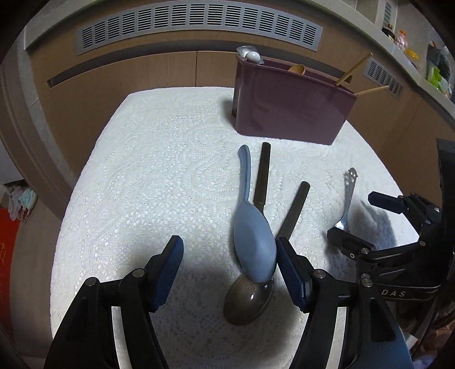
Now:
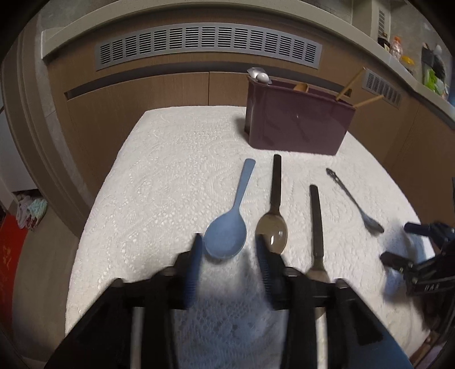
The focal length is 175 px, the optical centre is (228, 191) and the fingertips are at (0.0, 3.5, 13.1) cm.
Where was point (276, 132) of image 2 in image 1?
[266, 117]
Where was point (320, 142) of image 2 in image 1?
[315, 129]
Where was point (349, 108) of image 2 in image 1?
[349, 95]
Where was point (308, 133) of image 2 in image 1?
[302, 119]
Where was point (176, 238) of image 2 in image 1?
[148, 242]
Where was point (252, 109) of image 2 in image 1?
[239, 91]
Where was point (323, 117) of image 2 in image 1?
[320, 103]
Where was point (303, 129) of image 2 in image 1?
[296, 114]
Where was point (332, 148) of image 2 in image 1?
[328, 137]
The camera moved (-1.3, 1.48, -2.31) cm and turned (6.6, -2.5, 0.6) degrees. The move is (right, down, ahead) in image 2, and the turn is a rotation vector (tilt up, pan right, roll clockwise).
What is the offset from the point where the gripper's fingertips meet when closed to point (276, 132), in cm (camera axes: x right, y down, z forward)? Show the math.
In image 1: (266, 117)
Lens distortion: small
With the camera's turn undone = (266, 117) rotated by (-6.6, 2.5, -0.6) degrees = (272, 139)
Disparity in y = 139 − 132 = 7 px, too small to triangulate
Depth by eye ≈ 24.0 cm
Right of the camera ≈ 7.1 cm
Down from the camera ≈ -8.7 cm
From the fingertips = (right, down, depth) − fingertips = (7.1, -8.7, 24.0) − (0.0, 3.5, 13.1) = (7.1, -12.2, 10.9) cm
Is that point where the fingertips would close? no
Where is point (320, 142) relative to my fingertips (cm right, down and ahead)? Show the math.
In image 1: (315, 129)
Lens distortion: too large to triangulate
Depth by eye ≈ 25.4 cm
Right of the camera ≈ 15.4 cm
Down from the camera ≈ -8.3 cm
From the fingertips = (right, down, depth) − fingertips = (15.4, -8.3, 25.4) − (0.0, 3.5, 13.1) = (15.4, -11.8, 12.3) cm
Is that point where the fingertips would close? no
